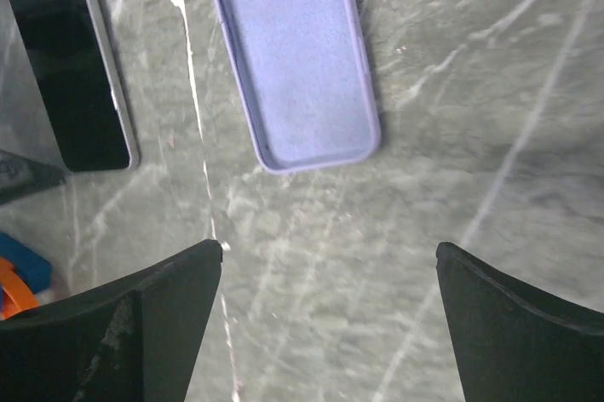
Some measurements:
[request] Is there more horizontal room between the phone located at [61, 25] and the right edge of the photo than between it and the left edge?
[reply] Yes
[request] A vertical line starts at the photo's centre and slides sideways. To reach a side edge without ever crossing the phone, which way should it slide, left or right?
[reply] Right
